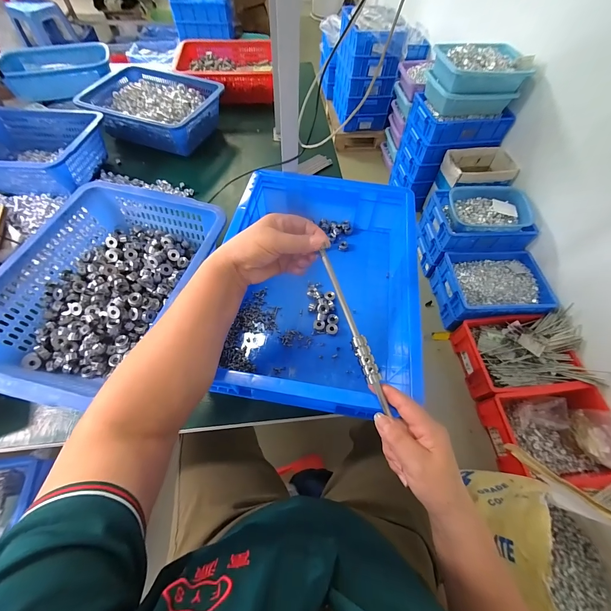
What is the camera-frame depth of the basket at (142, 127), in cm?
74.2
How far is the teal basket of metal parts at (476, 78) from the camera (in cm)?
128.5
